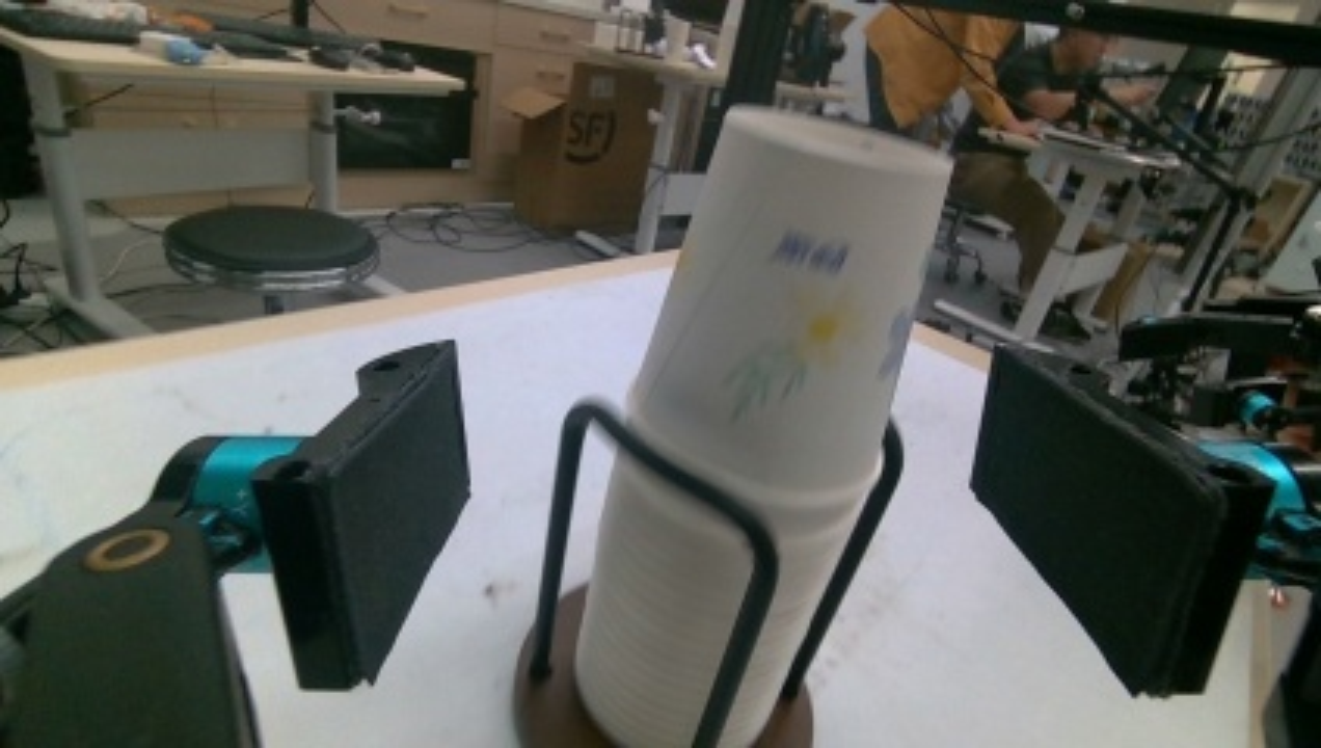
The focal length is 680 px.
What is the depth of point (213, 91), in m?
1.75
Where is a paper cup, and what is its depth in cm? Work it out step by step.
Location: (764, 388)
Opposite edges: (677, 265), (907, 334)
Apparent size = sqrt((907 - 677)**2 + (334 - 265)**2) = 240 px
Real size ~ 5.8 cm
Distance = focal length * real size / apparent size = 680 * 5.8 / 240 = 16.4 cm
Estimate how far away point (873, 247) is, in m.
0.15
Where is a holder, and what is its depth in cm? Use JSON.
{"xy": [562, 712], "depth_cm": 22.6}
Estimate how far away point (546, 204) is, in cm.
265.3
